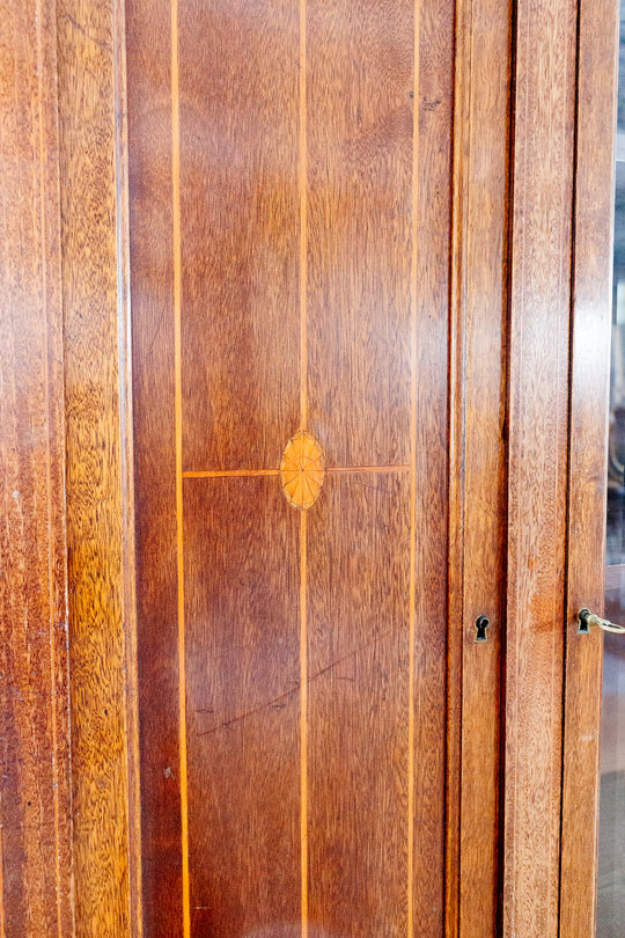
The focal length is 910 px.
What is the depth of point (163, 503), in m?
0.851
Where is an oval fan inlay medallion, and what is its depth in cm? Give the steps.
Position in the image: (302, 470)
Edges: (300, 507), (304, 431)
Apparent span = sqrt((304 - 300)^2 + (507 - 431)^2) = 76 px
Real span ≈ 7.5 cm
Distance = focal length * real span / apparent span = 910 * 7.5 / 76 = 89.8 cm
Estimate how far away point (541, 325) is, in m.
0.947
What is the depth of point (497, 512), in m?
0.950
